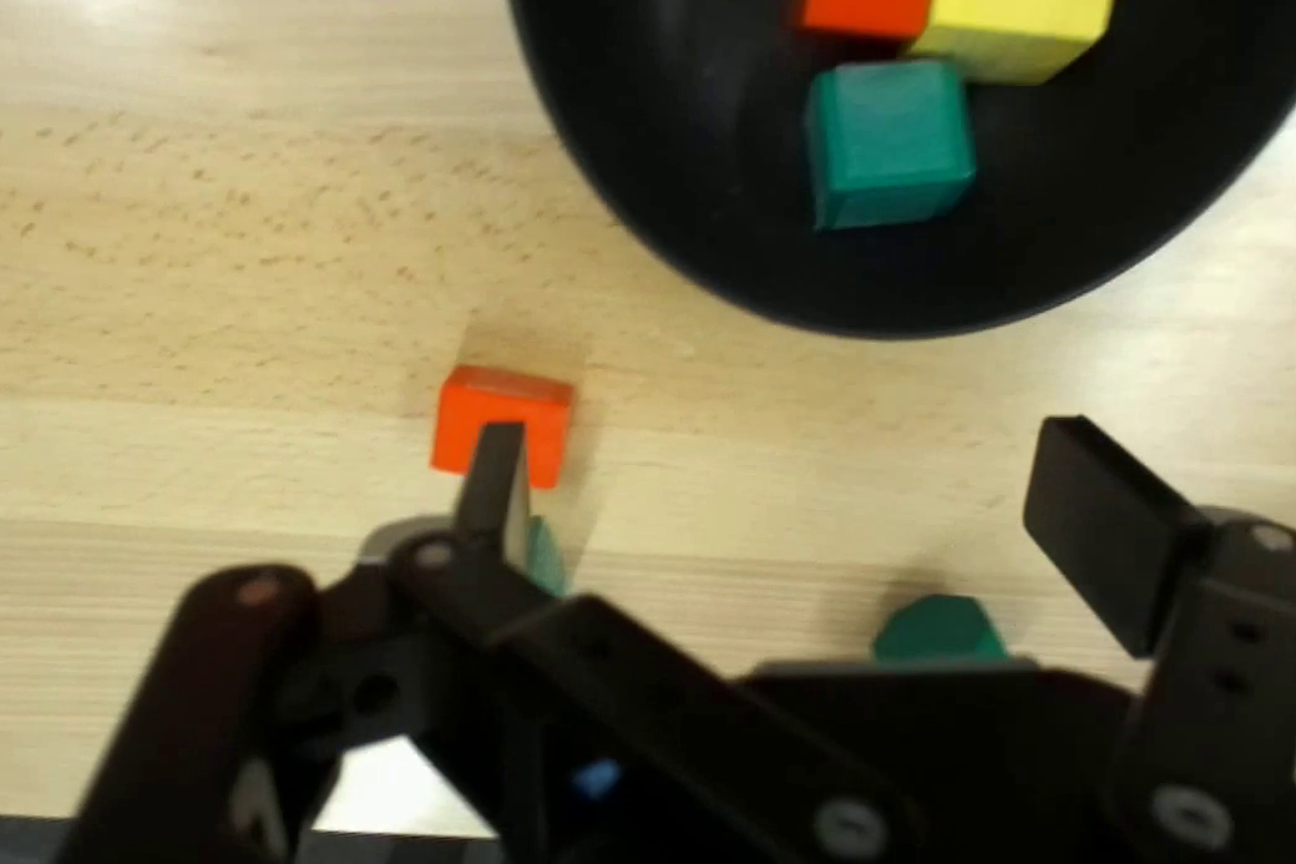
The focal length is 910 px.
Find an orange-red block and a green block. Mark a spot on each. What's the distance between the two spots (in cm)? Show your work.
Orange-red block: pixel (839, 5), depth ~ 21.6 cm
Green block: pixel (889, 111), depth ~ 22.1 cm
Gap across the image ~ 2.7 cm
Depth gap = 22.1 - 21.6 = 0.5 cm
Total distance = sqrt(gap across the image**2 + depth gap**2) = sqrt(2.7**2 + 0.5**2) = 2.7 cm
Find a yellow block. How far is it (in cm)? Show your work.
Position in the image: (1016, 14)
Edges: (927, 25), (1105, 25)
Apparent size = 1105 - 927 = 178 px
Actual size ~ 3.9 cm
Depth = focal length * actual size / apparent size = 910 * 3.9 / 178 = 19.9 cm
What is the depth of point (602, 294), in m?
0.27
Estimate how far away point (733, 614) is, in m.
0.31
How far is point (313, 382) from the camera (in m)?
0.28
